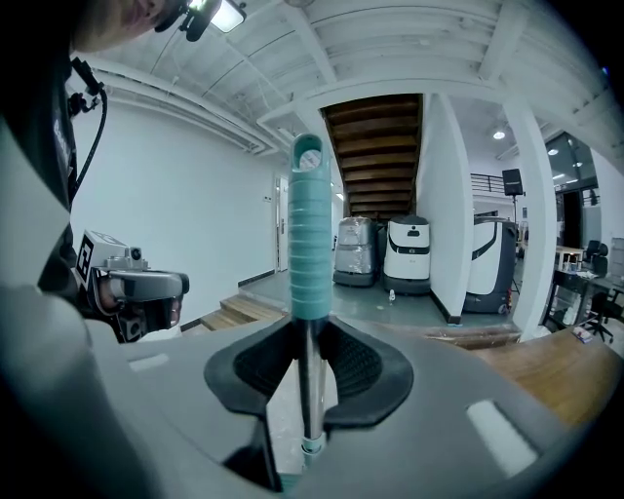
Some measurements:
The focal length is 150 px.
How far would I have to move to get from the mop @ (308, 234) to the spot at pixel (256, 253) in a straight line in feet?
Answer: That's roughly 8.5ft.
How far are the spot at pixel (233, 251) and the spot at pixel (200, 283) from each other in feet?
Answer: Roughly 2.1ft in a straight line.
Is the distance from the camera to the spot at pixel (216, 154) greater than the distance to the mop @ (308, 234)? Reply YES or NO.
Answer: YES.
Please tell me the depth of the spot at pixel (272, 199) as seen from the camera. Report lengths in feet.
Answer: The spot at pixel (272, 199) sits about 9.1ft away.
